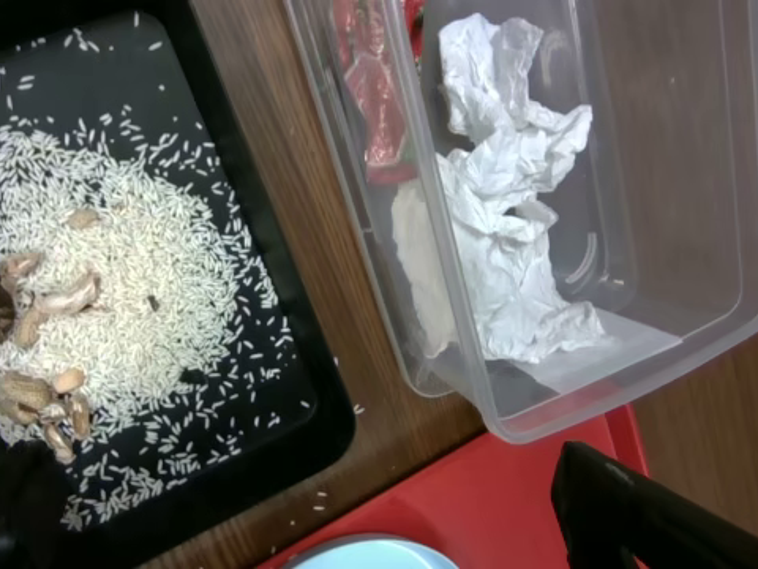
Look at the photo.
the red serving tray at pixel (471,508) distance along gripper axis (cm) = 18.9
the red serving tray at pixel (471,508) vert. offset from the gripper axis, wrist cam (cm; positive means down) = 23.3
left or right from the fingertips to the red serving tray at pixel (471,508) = right
